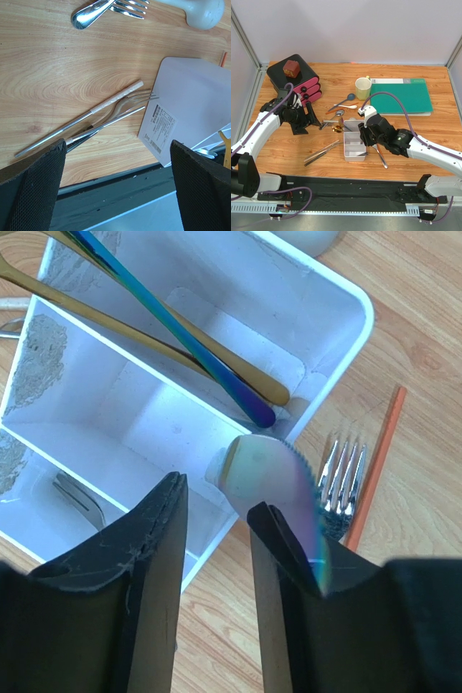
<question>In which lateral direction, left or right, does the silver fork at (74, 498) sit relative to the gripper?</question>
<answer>Left</answer>
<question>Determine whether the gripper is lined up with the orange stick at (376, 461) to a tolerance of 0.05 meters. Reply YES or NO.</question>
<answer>NO</answer>
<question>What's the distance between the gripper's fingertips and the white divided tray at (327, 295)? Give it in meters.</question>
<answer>0.067 meters</answer>
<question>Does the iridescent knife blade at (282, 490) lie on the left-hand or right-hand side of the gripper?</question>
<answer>Right</answer>
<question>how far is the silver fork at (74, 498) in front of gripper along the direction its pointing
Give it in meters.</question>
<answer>0.057 meters</answer>
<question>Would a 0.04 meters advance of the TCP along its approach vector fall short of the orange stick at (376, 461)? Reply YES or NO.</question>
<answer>YES</answer>
